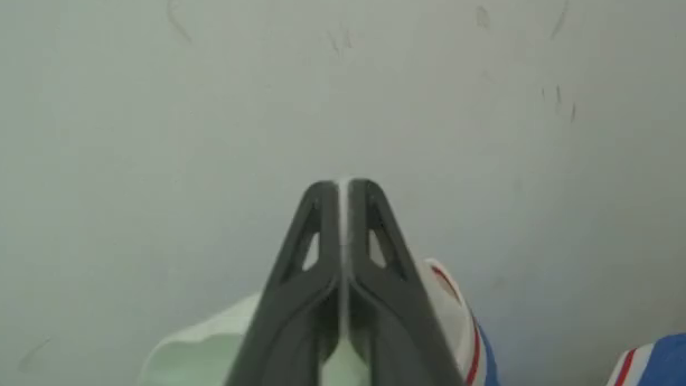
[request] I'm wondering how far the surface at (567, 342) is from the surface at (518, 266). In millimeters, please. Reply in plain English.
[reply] Between the surface at (518, 266) and the surface at (567, 342), the distance is 103 millimeters.
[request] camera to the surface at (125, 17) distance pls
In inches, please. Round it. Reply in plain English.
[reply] Along the camera's viewing axis, the surface at (125, 17) is 12 inches out.
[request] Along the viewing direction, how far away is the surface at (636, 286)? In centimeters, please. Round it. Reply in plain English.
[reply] From where the picture was taken, the surface at (636, 286) is about 49 centimeters away.
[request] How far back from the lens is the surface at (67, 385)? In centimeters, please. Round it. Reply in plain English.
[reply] Measured from the camera, the surface at (67, 385) is 39 centimeters away.
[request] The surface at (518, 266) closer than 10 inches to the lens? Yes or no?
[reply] no
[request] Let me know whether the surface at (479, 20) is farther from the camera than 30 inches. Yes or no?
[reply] no
